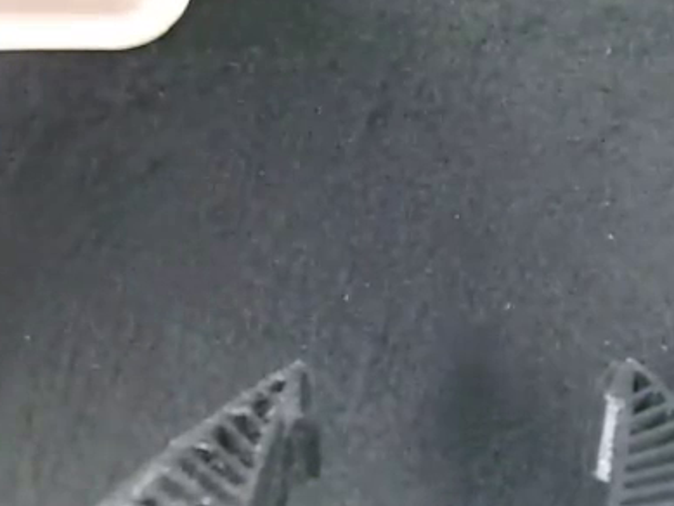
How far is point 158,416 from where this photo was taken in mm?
163

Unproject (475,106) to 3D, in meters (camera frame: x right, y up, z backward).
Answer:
(0.031, 0.033, -0.177)

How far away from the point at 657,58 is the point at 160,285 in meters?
0.122

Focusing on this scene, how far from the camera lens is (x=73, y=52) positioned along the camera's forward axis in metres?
0.191

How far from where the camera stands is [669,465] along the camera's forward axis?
0.099 meters

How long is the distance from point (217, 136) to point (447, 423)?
82 millimetres

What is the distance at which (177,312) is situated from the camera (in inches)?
6.66

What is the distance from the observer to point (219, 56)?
7.37 inches

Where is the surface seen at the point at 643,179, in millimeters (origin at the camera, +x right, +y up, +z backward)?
(67, 16, -167)

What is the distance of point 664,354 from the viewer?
0.155 m

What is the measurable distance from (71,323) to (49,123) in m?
0.048

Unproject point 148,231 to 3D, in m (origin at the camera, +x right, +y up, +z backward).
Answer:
(-0.041, 0.005, -0.176)

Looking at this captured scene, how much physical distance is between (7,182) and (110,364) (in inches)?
1.94

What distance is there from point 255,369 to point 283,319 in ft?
0.039

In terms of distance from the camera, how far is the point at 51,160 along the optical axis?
18.3 cm

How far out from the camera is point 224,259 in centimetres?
17.2

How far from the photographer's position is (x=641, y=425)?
109 millimetres

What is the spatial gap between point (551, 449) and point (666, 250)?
49 millimetres
